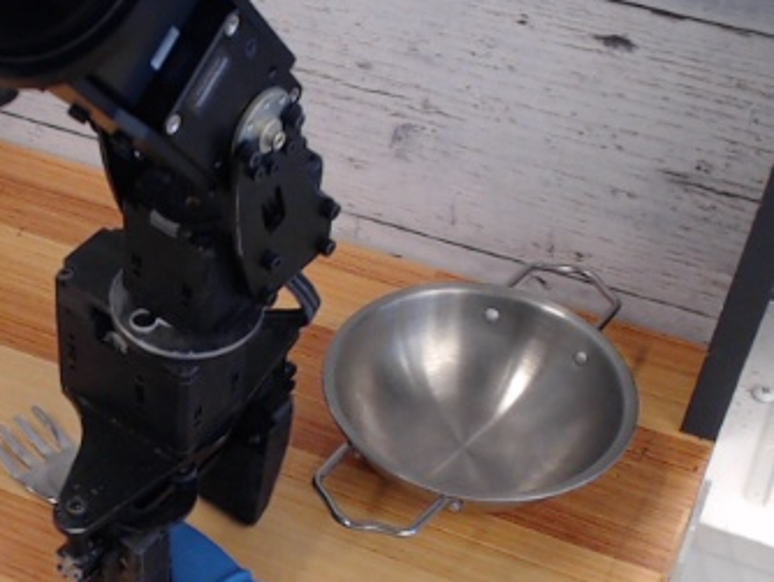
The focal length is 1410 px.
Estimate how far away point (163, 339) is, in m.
0.353
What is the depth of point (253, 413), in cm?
42.2
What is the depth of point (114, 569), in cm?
39.8
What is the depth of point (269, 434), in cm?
41.8
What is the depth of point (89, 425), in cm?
39.3
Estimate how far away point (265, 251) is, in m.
0.332
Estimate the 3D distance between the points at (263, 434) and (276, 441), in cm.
0.9
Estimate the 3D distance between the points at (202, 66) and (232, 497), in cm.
20.0
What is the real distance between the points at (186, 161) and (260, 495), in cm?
17.2
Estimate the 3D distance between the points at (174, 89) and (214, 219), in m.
0.061
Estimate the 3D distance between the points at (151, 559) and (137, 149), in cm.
13.7
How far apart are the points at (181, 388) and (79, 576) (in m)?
0.061
